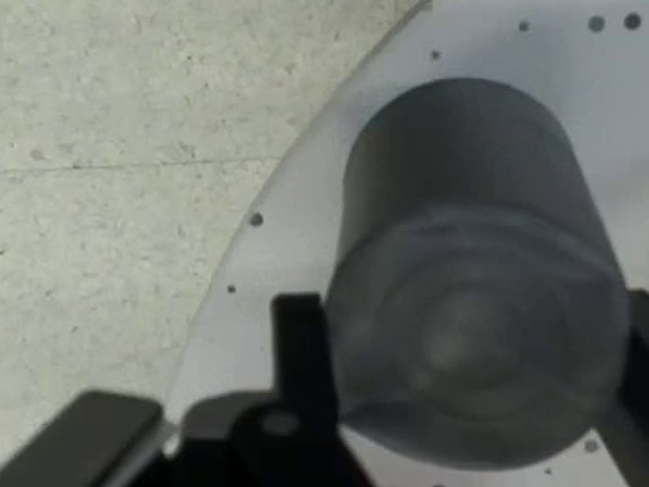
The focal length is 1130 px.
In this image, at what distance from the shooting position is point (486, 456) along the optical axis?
15.6cm

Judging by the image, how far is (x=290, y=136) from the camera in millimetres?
818

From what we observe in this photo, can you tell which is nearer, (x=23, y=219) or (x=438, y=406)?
(x=438, y=406)

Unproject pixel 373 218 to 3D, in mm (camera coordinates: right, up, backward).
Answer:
(7, 4, -162)

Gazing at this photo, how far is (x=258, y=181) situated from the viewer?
0.833 meters

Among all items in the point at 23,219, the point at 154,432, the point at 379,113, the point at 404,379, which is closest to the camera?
the point at 154,432

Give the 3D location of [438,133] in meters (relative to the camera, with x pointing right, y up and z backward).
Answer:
(0.019, 0.018, -0.187)

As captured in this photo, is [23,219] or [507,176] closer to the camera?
[507,176]

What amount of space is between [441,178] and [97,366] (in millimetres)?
773

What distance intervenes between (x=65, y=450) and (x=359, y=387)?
0.164 feet

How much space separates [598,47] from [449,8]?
29mm

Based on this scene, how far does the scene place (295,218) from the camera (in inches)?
9.11

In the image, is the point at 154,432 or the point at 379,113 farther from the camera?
the point at 379,113

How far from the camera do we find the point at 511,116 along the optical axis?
0.195 m

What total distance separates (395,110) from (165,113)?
626 mm

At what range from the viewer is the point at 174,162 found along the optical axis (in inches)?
32.79

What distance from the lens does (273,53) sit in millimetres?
795

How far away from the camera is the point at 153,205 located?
2.779ft

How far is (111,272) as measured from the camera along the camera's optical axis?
0.872 meters

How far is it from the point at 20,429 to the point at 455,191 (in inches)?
32.92

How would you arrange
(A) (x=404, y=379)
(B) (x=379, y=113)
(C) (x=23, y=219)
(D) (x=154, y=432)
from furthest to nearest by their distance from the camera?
(C) (x=23, y=219), (B) (x=379, y=113), (A) (x=404, y=379), (D) (x=154, y=432)

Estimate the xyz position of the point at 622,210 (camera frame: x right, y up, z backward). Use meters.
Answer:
(0.058, 0.007, -0.224)

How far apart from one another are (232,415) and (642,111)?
11.7 cm
